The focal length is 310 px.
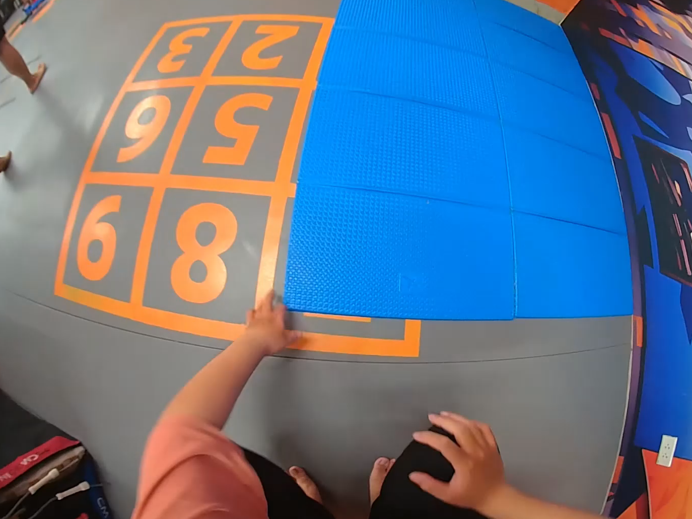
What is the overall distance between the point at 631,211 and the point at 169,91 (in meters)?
1.828

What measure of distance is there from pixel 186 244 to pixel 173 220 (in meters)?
0.088

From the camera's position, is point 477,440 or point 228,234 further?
point 228,234

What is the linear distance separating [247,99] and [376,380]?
2.938ft

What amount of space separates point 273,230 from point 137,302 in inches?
17.24

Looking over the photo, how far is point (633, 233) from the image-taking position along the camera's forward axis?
84.5 cm

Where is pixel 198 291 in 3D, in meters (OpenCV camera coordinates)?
(-0.377, 0.081, 0.724)

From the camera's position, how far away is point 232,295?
733 mm

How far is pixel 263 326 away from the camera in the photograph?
22.20 inches

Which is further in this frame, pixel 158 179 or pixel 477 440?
pixel 158 179

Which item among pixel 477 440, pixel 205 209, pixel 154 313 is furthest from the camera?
pixel 205 209

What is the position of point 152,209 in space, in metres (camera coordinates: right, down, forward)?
(-0.563, -0.138, 0.764)

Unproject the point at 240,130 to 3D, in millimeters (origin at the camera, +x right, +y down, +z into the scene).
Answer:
(-319, -372, 827)

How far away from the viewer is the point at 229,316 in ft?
2.353

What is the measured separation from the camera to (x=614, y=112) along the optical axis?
896mm

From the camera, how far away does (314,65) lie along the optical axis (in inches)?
35.53

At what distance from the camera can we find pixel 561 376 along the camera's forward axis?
803mm

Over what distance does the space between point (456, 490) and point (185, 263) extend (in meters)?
0.757

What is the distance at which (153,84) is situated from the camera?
2.883 ft

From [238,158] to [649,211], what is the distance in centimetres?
147.7

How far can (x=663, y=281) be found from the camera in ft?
2.231

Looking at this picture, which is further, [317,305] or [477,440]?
[317,305]

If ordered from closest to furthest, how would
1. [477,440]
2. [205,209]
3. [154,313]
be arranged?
[477,440]
[154,313]
[205,209]
